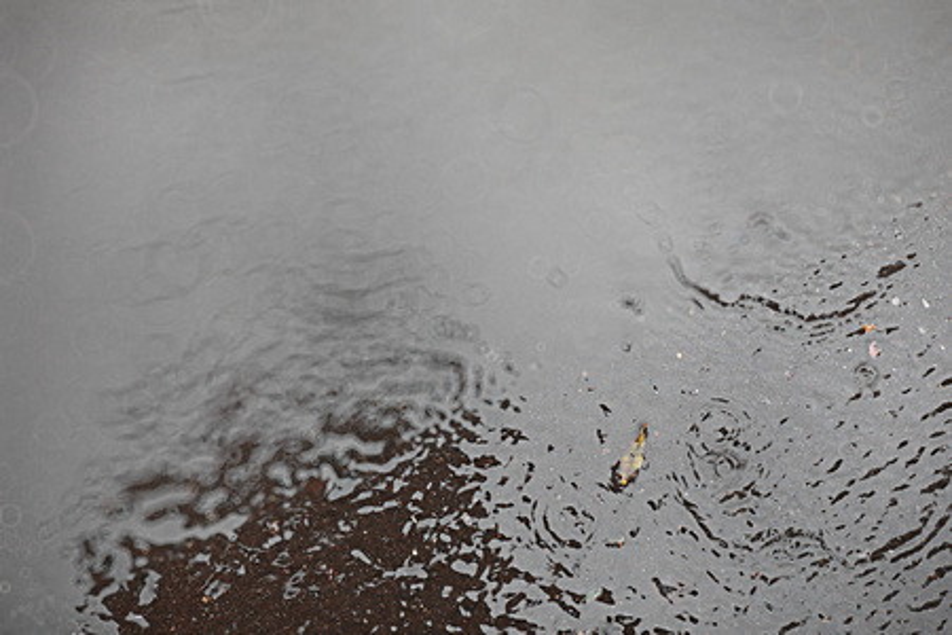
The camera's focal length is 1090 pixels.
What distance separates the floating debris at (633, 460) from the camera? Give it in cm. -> approximately 100.2 cm
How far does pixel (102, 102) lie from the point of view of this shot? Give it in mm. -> approximately 1060 mm
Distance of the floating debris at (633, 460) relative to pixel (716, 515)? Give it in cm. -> approximately 8.9 cm
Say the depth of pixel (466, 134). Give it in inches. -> approximately 41.7 in
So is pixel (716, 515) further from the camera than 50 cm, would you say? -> yes
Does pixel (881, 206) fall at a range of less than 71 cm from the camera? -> no
